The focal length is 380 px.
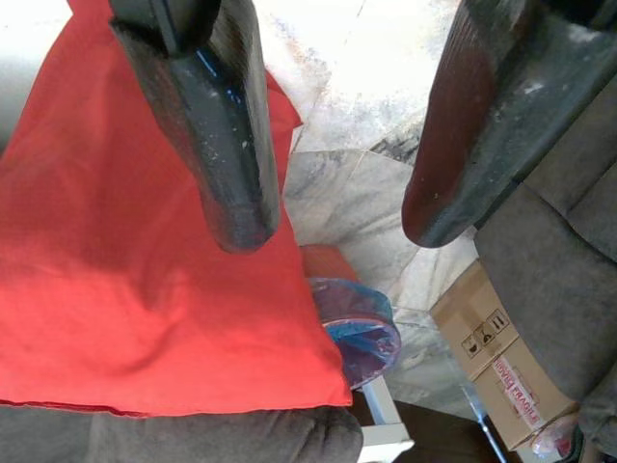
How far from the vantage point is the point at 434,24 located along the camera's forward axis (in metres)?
0.642

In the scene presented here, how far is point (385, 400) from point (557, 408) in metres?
0.393

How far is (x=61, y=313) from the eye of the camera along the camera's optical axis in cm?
25.4

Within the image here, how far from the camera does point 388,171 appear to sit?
32.36 inches

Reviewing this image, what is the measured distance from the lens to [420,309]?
1.170m

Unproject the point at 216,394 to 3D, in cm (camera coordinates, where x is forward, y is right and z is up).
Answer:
(29.7, -7.4, -12.4)

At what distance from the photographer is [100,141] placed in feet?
1.133

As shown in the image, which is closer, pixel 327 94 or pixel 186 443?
pixel 186 443

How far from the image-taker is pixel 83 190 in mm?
301

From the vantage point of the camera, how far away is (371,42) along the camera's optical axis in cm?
64.2

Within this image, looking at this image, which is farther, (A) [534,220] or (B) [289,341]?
(A) [534,220]

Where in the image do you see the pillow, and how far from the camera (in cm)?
(125, 280), 27.3 cm

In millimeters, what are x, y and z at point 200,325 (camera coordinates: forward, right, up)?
(293, -86, -69)

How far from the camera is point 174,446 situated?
32.5 centimetres

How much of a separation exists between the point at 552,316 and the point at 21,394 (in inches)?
30.65

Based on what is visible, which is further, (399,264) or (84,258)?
(399,264)

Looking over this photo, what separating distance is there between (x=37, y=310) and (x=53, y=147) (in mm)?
156

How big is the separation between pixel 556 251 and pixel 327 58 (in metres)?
0.551
